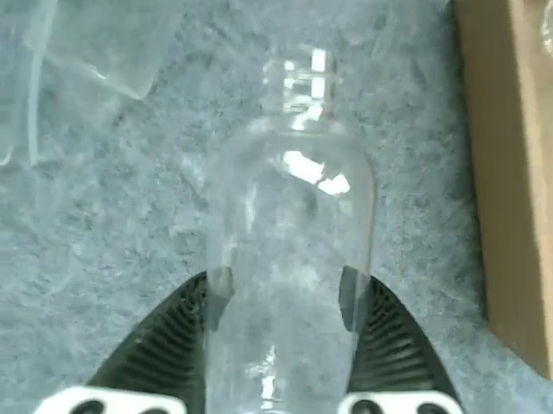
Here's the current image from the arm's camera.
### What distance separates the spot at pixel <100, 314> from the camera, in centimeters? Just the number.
17.3

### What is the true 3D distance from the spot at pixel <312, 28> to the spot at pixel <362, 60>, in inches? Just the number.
1.0

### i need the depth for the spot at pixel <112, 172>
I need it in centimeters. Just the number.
16.4

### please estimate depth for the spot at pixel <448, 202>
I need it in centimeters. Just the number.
17.4

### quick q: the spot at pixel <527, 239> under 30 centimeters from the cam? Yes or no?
yes

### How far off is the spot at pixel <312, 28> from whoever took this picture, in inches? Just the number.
6.3

